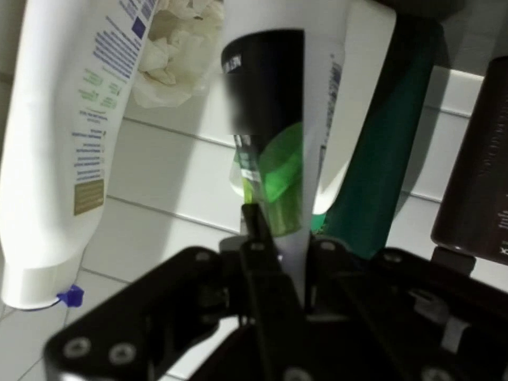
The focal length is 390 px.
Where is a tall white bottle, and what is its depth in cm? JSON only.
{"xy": [53, 138], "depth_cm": 17.0}
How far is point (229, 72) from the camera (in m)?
0.14
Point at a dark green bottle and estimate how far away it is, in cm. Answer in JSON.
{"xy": [387, 153], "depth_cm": 24.5}
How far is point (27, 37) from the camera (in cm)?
15.8
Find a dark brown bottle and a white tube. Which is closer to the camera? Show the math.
Dark brown bottle: at (492, 169), depth ≈ 26.5 cm
White tube: at (325, 79), depth ≈ 13.4 cm
Depths: 13.4 < 26.5
Closer to the camera: white tube
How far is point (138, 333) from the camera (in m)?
0.09
